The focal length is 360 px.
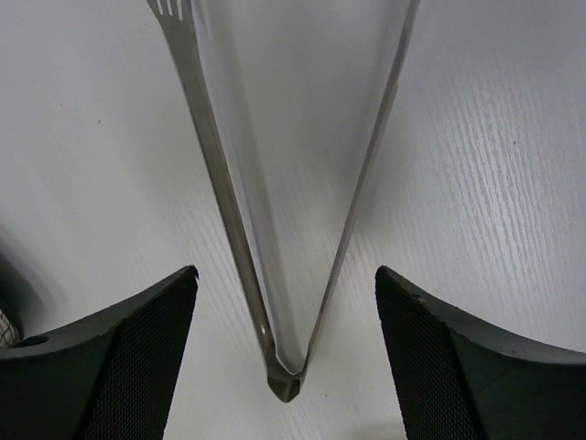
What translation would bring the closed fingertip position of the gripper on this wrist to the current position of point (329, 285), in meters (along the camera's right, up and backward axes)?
(0.025, -0.016, -0.062)

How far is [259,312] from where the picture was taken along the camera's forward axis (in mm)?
230

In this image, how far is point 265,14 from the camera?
0.577 ft

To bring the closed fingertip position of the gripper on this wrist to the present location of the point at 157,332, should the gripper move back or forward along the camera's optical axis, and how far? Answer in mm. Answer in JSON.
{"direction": "back", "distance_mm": 46}

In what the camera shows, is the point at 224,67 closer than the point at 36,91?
Yes

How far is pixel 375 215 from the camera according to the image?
0.192 meters

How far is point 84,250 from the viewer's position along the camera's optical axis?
0.827 ft

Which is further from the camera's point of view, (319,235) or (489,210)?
(319,235)

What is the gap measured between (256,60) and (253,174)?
60 mm

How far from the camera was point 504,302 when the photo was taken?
0.189 metres

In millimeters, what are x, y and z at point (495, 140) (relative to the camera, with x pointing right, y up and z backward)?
(95, 39, -167)

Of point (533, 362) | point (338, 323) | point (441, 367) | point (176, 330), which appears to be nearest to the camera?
point (533, 362)

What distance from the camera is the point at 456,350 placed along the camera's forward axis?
77 mm

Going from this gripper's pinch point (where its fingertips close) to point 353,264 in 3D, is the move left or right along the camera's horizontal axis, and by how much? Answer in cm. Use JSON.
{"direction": "right", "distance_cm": 3.8}

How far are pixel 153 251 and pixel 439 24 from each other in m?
0.206

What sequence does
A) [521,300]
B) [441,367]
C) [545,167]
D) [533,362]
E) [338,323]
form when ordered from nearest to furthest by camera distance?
1. [533,362]
2. [441,367]
3. [545,167]
4. [521,300]
5. [338,323]

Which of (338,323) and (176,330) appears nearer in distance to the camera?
(176,330)

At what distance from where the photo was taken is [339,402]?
9.28 inches

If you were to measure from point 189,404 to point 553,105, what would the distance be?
29.5 cm

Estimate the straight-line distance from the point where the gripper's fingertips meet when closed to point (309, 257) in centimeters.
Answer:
6.1

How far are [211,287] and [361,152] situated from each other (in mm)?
128

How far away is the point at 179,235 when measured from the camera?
0.227 meters

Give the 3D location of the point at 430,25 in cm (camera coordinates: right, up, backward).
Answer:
(6.2, 8.9, -16.0)

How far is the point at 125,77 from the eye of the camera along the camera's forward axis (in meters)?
0.205

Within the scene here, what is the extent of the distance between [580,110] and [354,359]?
0.570 ft

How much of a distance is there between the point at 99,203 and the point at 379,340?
200 mm

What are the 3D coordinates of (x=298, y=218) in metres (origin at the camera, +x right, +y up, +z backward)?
(0.003, 0.002, -0.203)
